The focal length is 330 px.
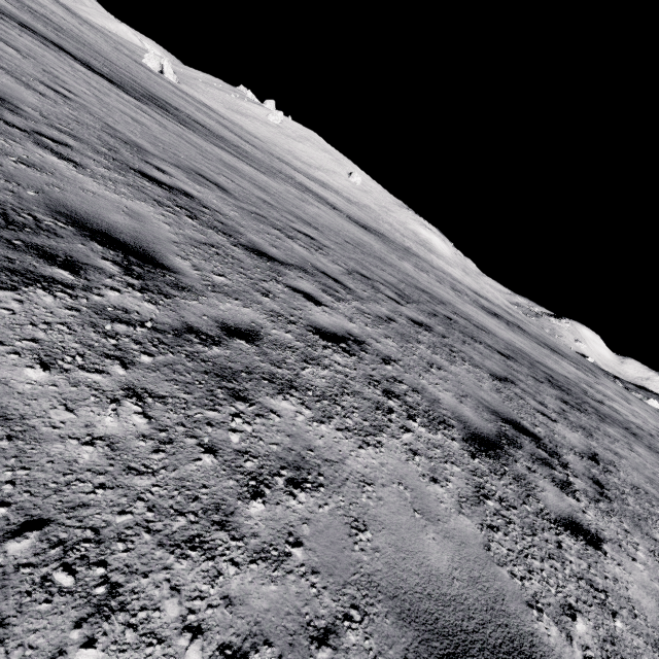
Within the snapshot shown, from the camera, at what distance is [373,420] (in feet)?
9.60

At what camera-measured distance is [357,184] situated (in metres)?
79.4

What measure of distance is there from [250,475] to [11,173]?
11.7 feet

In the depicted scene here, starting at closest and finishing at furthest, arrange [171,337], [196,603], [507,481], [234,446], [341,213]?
[196,603] < [234,446] < [171,337] < [507,481] < [341,213]

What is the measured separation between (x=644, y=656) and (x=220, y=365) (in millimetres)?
3601

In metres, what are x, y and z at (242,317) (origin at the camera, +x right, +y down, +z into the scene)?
(-0.84, -0.11, 3.18)

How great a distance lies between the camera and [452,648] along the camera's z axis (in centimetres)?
158

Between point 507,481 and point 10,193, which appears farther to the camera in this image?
point 507,481

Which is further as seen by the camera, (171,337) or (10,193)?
(10,193)

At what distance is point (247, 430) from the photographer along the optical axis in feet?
6.59

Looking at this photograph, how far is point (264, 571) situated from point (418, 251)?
187 feet

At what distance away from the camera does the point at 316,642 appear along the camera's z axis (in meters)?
1.29

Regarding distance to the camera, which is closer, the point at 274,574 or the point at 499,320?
the point at 274,574

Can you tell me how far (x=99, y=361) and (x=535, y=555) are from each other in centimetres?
339

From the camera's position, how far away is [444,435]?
3.48 m

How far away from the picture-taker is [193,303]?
2.89 metres

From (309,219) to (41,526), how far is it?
1243cm

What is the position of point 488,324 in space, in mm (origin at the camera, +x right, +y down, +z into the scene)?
(8374, -244, 17344)

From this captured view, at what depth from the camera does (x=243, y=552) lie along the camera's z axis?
1.42 metres

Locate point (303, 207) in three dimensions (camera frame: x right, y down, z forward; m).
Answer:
(-1.20, -5.60, 15.12)

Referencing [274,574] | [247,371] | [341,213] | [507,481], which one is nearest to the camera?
[274,574]

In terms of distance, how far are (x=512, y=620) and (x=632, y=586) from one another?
2.14 m

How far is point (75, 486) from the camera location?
1.27 metres
